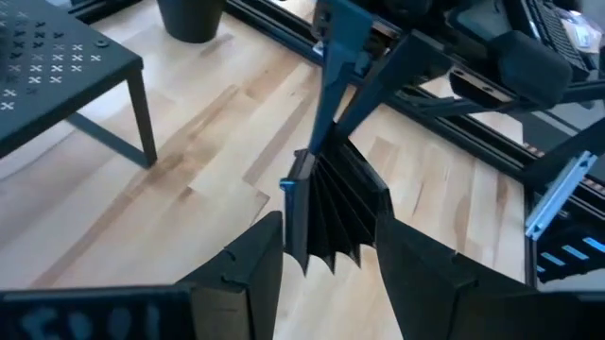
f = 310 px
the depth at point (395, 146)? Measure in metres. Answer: 0.494
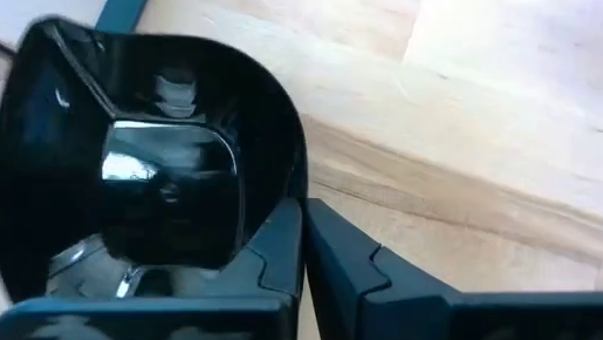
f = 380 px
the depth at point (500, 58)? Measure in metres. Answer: 0.136
